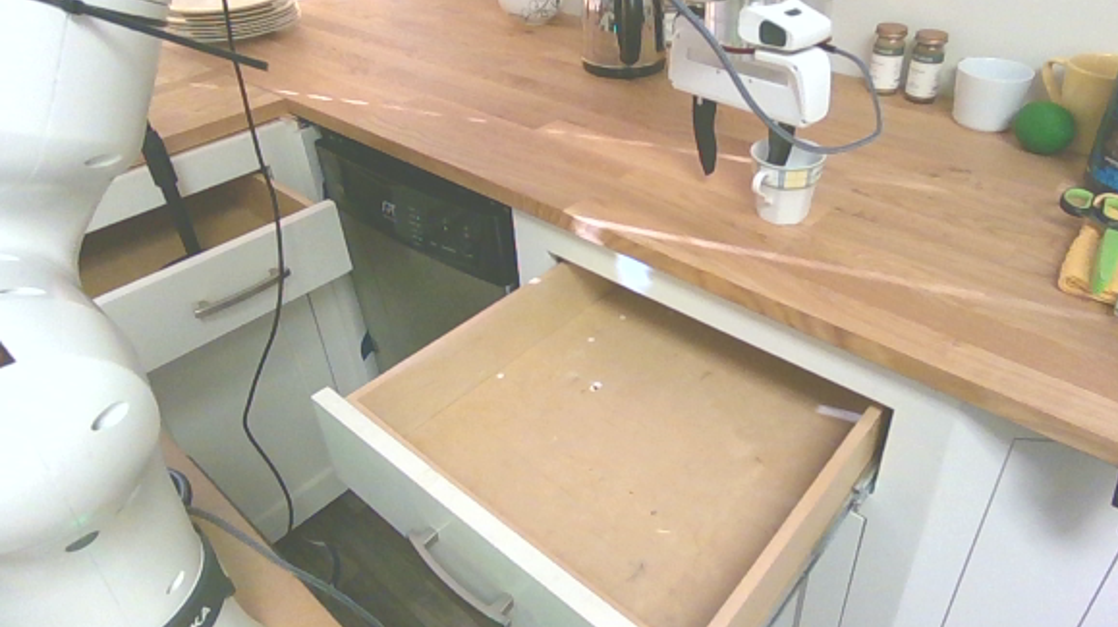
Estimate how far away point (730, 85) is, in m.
0.81
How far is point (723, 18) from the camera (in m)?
0.75
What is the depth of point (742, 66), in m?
0.80
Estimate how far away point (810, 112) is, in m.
0.75
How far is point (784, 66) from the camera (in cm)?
75.0
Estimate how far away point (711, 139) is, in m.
0.88
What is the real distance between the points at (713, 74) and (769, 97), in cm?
7.8
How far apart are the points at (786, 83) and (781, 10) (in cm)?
7.1
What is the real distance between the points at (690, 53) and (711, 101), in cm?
5.9
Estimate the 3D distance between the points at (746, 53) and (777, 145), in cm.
10.3
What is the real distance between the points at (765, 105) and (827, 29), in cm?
9.5
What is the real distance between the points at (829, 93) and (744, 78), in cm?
9.0
